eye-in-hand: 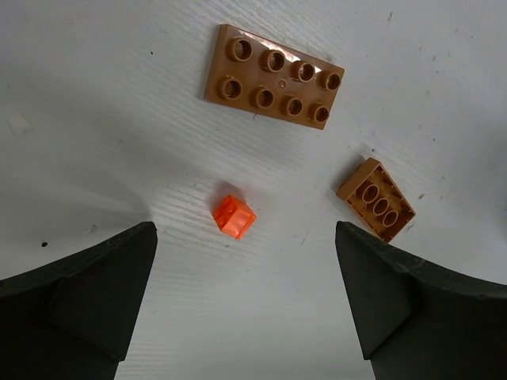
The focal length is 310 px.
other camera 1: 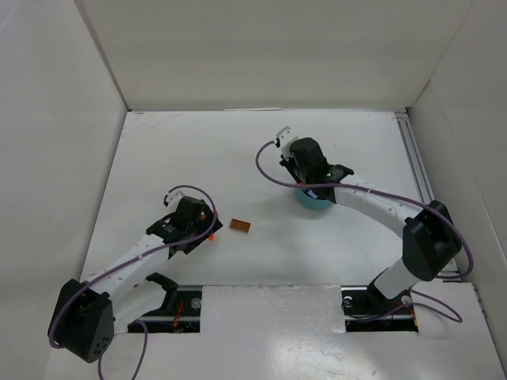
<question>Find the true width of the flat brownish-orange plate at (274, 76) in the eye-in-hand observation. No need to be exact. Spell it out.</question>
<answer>Three centimetres.</answer>
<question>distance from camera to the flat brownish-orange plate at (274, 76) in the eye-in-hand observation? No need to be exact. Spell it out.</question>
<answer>Fourteen centimetres.</answer>
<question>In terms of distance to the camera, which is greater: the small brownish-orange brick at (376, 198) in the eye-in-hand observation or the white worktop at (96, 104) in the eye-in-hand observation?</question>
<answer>The small brownish-orange brick.</answer>
